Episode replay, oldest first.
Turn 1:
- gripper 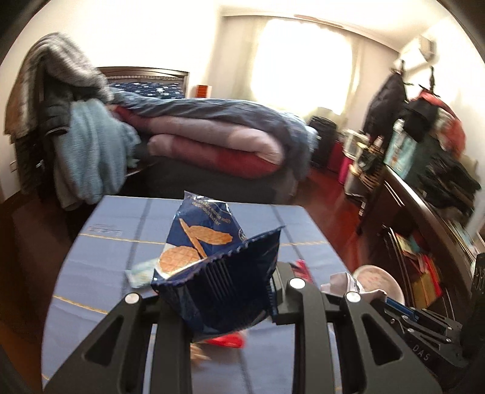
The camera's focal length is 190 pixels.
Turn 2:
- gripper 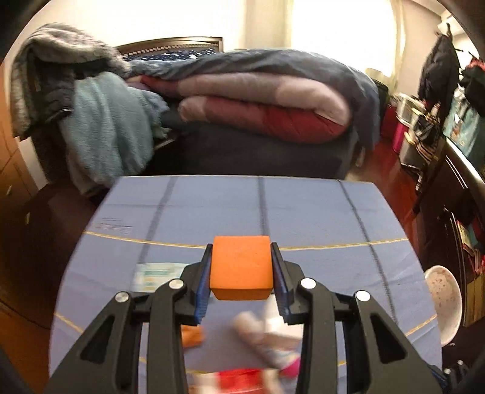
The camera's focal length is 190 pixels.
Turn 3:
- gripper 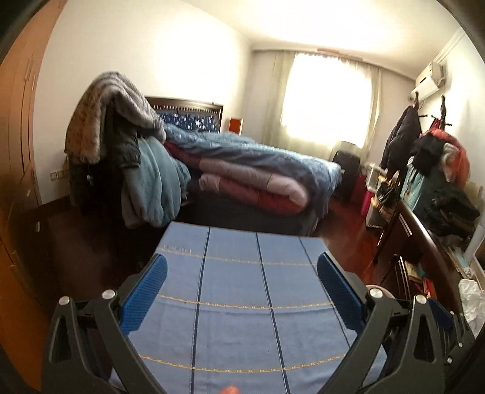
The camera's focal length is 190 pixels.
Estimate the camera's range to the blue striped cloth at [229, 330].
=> 309 mm.
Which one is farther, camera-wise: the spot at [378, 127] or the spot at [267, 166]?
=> The spot at [378, 127].
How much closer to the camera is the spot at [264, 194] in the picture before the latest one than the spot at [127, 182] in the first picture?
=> 348 mm.
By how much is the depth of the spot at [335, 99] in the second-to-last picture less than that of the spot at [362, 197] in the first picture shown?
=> 1444 mm.
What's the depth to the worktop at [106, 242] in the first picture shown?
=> 286 mm.
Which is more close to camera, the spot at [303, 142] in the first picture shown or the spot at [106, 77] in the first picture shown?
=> The spot at [303, 142] in the first picture shown.
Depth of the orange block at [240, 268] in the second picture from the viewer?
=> 102 mm.
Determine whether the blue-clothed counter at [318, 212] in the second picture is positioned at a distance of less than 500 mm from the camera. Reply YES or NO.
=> YES.
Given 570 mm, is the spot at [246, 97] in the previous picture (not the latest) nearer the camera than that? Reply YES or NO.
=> YES.
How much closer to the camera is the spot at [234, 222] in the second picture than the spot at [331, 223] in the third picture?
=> 1674 mm.
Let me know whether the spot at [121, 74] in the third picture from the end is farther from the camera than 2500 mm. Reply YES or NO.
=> NO.
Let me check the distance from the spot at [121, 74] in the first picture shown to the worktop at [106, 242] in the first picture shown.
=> 2176 mm.
